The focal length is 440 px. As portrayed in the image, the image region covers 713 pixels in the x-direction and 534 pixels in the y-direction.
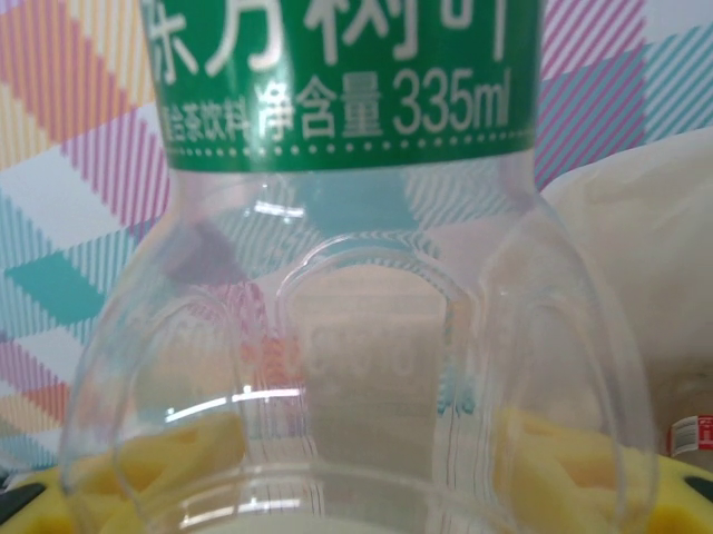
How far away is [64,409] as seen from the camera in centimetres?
62.9

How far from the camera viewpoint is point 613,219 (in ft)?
0.930

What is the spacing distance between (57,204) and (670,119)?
50.8cm

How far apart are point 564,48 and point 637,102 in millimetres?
68

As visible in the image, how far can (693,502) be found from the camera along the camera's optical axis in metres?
0.057

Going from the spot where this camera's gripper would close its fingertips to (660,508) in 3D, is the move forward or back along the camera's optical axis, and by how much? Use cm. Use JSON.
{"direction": "back", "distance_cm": 3.6}

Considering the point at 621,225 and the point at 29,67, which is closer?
the point at 621,225

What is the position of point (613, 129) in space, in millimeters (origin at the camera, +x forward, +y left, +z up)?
(312, -188, 100)

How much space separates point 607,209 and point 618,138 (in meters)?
0.074

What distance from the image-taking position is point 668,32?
272 millimetres

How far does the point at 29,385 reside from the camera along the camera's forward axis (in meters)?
0.599

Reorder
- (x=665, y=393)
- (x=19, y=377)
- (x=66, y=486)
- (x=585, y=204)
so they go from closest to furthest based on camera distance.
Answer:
(x=66, y=486) → (x=585, y=204) → (x=665, y=393) → (x=19, y=377)

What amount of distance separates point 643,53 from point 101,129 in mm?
398

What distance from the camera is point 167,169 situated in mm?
366

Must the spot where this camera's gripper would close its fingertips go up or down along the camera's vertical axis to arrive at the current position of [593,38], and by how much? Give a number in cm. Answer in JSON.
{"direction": "up", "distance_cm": 18.3}

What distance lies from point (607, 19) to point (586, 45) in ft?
0.055

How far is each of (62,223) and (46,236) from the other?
3.1 cm

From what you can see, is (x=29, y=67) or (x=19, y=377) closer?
(x=29, y=67)

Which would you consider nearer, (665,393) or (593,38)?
(593,38)

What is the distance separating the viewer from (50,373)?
57.6 cm

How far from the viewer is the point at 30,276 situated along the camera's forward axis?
46.6 cm

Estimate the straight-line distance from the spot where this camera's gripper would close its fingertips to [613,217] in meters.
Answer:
0.263

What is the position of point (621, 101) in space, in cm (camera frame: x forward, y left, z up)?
(29.9, -18.6, 11.5)

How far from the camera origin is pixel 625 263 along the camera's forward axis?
303 mm

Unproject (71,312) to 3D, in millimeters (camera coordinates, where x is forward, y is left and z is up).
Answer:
(495, 318, -50)

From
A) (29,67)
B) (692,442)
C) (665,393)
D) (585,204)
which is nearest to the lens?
(585,204)

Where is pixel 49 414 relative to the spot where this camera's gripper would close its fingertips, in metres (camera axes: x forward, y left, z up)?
(0.549, 0.448, -0.181)
